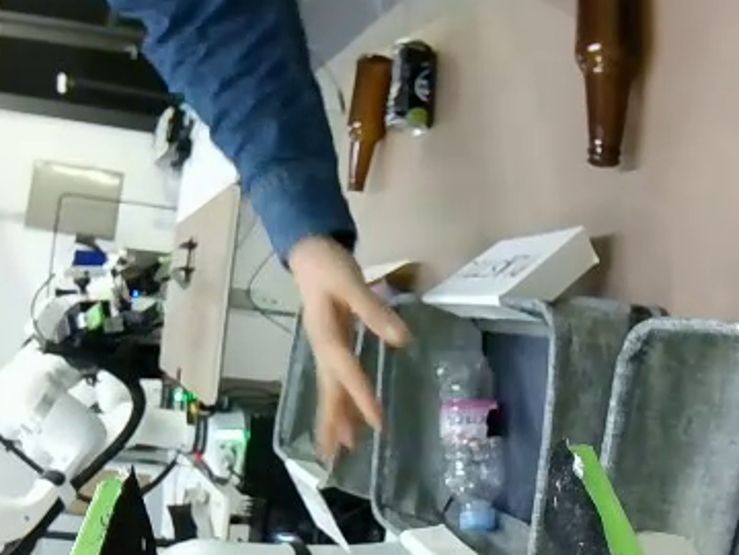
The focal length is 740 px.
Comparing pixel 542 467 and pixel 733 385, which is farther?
pixel 542 467

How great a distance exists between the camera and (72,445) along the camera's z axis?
41.57 inches

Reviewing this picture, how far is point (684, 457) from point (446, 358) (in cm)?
32.3

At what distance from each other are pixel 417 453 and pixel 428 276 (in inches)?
8.76

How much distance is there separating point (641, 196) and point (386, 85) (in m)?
0.554

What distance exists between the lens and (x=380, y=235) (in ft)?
3.343

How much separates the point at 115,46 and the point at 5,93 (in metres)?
0.985

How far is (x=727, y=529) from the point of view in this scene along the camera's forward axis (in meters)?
0.406

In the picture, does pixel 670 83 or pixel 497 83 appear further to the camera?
pixel 497 83

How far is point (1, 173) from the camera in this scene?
5.396m

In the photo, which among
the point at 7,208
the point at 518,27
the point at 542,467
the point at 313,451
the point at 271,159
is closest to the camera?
the point at 542,467

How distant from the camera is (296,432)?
1028 mm

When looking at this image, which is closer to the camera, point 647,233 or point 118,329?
point 647,233

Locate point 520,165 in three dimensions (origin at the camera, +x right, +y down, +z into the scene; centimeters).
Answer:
(14.7, -10.9, 71.5)

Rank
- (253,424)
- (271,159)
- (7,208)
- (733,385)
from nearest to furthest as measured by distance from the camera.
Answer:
(733,385), (271,159), (253,424), (7,208)

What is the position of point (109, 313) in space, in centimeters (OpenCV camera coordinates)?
(-37.0, 5.0, 102.8)

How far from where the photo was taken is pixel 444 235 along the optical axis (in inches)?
33.40

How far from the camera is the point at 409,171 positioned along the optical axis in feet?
3.145

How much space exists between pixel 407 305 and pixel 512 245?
129mm

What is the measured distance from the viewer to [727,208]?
465mm

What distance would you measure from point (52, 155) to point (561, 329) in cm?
583.0

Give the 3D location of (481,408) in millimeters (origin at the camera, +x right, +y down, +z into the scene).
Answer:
(101, 116, 659)

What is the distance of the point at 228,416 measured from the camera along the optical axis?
6.809 feet
